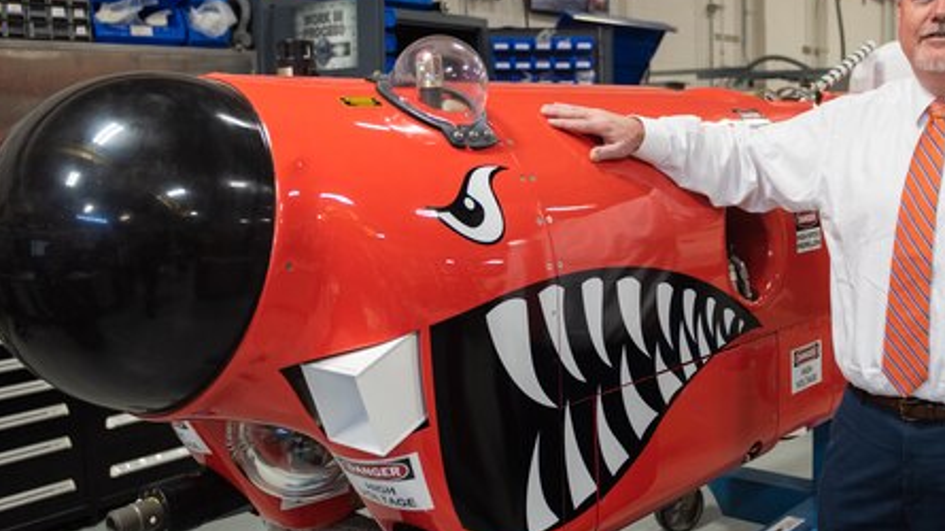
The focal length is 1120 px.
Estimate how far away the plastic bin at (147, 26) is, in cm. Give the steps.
Opposite edges: (92, 26), (187, 26)
Actual span ≈ 35.4 cm
Span in pixels = 187 − 92 = 95 px
Distance from the camera = focal length × actual span / span in pixels = 1120 × 35.4 / 95 = 417.3 cm
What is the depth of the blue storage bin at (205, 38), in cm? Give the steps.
Opposite edges: (186, 34), (232, 38)
Actual span ≈ 18.2 cm
Span in pixels = √((232 − 186)² + (38 − 34)²) = 46 px
Distance from the camera = focal length × actual span / span in pixels = 1120 × 18.2 / 46 = 443.1 cm
